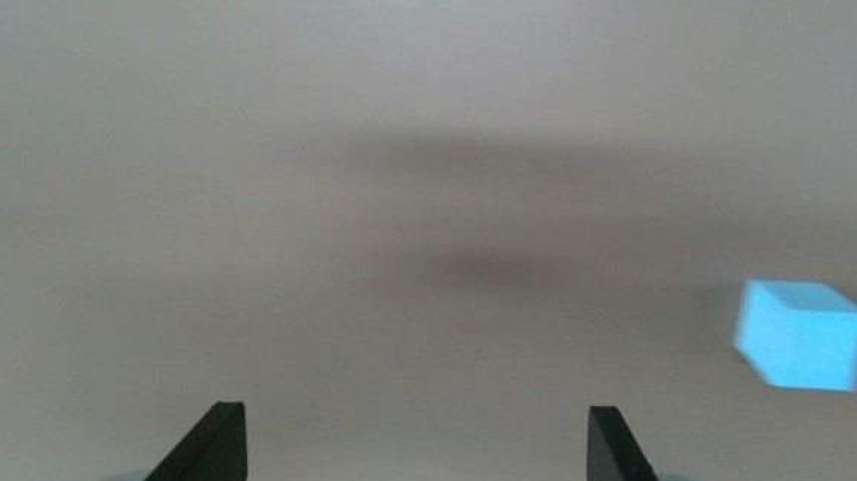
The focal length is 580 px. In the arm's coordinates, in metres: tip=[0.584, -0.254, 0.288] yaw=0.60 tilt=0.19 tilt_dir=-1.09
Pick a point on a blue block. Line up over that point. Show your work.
Blue block: at (802, 336)
Going straight down, the gripper lands at: (450, 170)
Offset right in the image ≈ 0.250 m
Offset up in the image ≈ -0.109 m
Image right, in the arm's axes = (cos(yaw), sin(yaw)) = (cos(0.60), sin(0.60)) = (0.825, 0.565)
Image up, in the arm's axes = (-sin(yaw), cos(yaw)) = (-0.565, 0.825)
Move = offset right × image right + offset up × image up = 0.250 × (0.825, 0.565) + (-0.109) × (-0.565, 0.825) = (0.268, 0.051) m
Target = tip + move = (0.584, -0.254) + (0.268, 0.051) = (0.852, -0.203) m
Length of the move = √(0.268² + 0.051²) = 0.273 m
Lined up before moving (within 0.02 m)? 0.273 ≥ 0.02, so no
